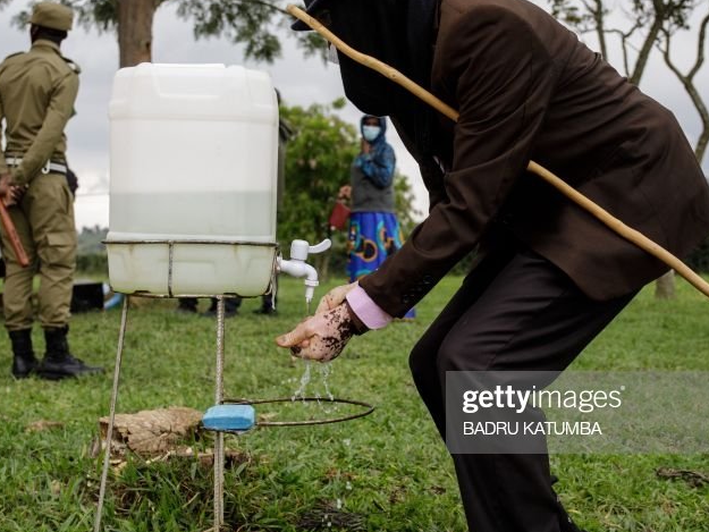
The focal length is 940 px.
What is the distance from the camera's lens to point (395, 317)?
2296mm

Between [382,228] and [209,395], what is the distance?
14.0 ft

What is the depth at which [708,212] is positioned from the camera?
2504 millimetres

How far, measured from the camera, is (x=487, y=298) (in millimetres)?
2484

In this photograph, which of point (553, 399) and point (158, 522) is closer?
point (158, 522)

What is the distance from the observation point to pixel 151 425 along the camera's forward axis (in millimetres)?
3535

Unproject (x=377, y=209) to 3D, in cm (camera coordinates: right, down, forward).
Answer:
(23, -57, 939)

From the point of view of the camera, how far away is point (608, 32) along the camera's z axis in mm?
14287

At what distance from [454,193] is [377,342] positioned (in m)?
5.67

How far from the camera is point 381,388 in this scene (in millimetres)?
5692

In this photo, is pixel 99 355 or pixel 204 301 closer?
pixel 99 355

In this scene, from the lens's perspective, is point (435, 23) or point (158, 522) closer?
point (435, 23)

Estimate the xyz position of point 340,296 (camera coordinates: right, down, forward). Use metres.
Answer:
(-0.03, 0.08, 2.36)

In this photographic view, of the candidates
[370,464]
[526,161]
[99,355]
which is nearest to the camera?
[526,161]

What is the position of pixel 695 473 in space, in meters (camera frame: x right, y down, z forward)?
(1.44, 0.88, 3.98)

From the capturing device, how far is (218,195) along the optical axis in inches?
99.5

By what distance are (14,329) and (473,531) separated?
4398 millimetres

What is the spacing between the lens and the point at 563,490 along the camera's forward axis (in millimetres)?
3777

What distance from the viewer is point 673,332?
29.3 feet

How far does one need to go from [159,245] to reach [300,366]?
410 centimetres

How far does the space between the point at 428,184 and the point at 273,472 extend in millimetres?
1439

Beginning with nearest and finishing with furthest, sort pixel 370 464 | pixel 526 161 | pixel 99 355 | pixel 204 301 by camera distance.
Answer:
pixel 526 161
pixel 370 464
pixel 99 355
pixel 204 301

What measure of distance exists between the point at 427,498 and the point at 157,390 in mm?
2304
